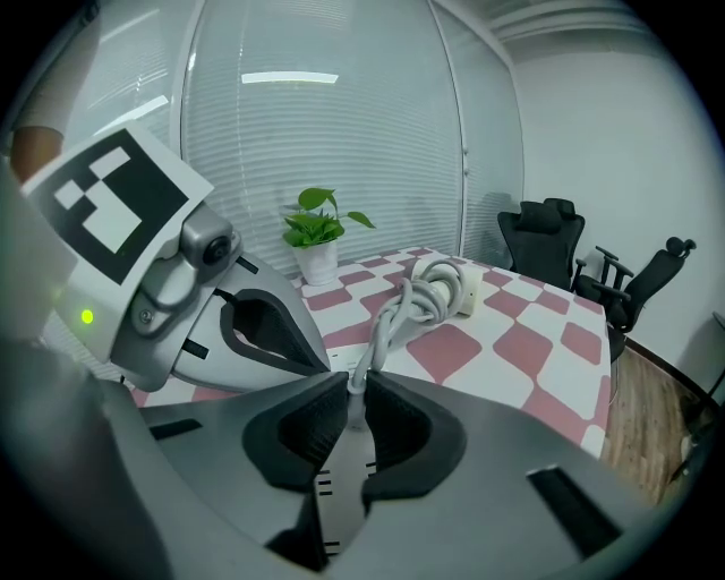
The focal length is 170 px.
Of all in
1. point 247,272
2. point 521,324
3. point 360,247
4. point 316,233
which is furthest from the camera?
point 360,247

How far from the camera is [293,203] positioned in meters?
0.447

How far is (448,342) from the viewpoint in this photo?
0.196 meters

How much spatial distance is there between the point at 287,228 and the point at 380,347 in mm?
481

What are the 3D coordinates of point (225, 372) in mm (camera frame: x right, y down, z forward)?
(-73, 45, 70)

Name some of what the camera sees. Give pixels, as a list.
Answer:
- cord [397, 312]
- white power strip [341, 488]

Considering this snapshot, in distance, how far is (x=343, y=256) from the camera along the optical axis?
576mm

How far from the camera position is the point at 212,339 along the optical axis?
71 mm

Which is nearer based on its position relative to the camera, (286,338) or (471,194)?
(286,338)

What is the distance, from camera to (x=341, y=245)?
1.829ft

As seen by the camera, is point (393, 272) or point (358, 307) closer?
point (358, 307)

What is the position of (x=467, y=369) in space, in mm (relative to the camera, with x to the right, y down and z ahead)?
(110, 89, 156)

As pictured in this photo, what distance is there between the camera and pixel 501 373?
142 millimetres

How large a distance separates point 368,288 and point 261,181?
0.412 m

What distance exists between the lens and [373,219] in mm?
577

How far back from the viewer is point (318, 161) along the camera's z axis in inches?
16.83

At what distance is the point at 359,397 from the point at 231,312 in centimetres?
9.4

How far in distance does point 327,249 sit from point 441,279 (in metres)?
0.254
